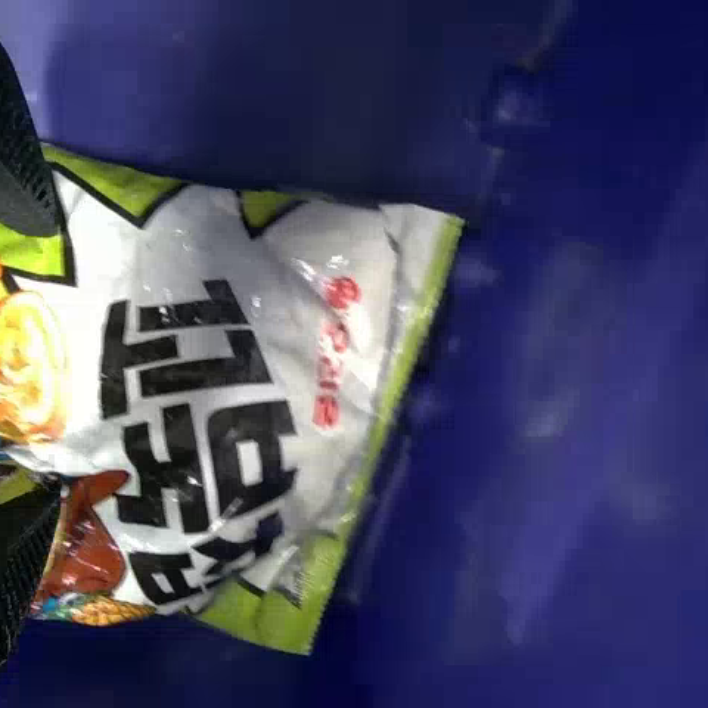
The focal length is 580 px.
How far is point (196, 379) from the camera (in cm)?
15.8
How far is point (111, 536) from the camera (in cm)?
17.0
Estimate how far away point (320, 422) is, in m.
0.170
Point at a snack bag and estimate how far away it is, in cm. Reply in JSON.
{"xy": [224, 338], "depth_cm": 15.8}
